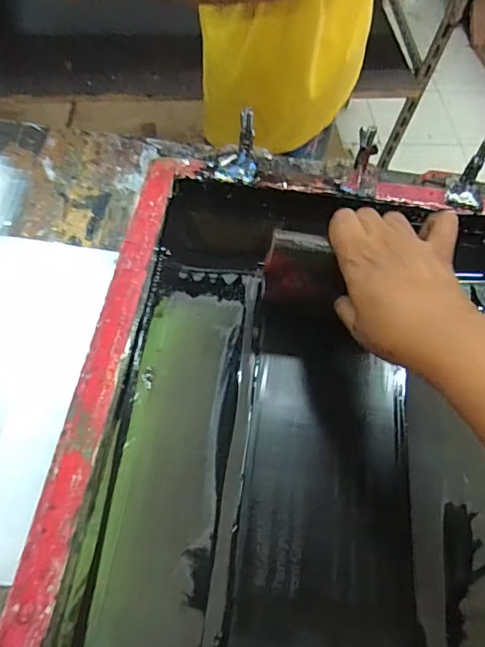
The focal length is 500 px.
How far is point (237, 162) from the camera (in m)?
0.478
